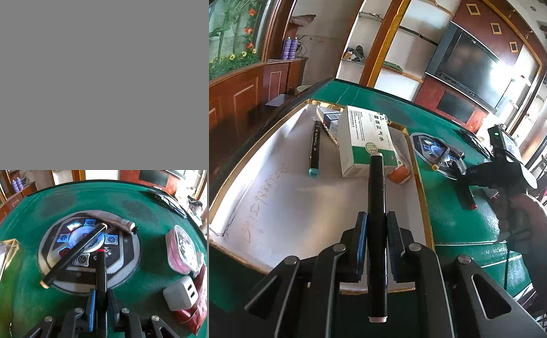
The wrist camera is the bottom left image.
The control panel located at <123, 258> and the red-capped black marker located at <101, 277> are 2.5 inches apart.
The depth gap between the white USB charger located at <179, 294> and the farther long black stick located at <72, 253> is 2.7 inches.
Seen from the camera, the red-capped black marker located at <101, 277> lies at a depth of 5.0 inches.
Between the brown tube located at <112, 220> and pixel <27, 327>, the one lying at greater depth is the brown tube located at <112, 220>.
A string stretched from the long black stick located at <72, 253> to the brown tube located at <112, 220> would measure 4.5 inches.
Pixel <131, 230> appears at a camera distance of 7.7 inches.
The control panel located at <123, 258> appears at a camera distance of 6.8 inches.
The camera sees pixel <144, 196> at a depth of 13.3 inches.
